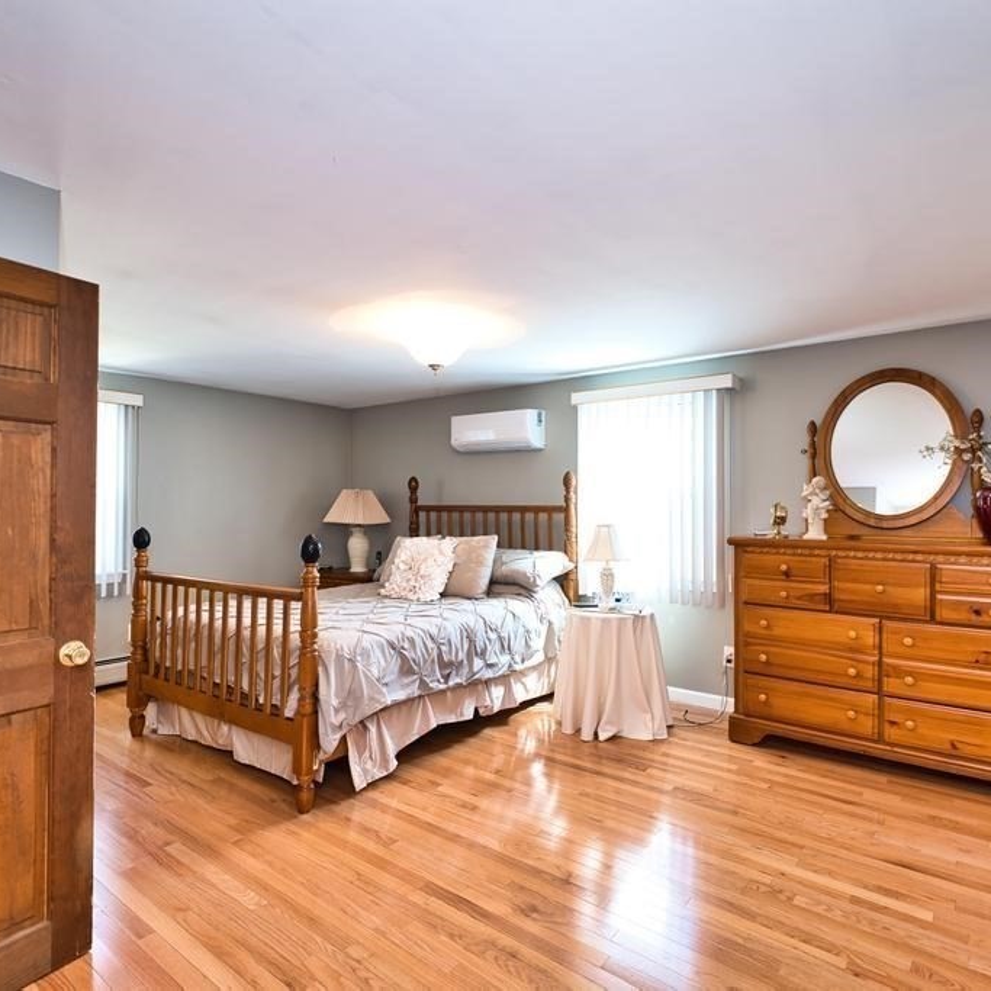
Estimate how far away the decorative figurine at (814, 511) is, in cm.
315.7
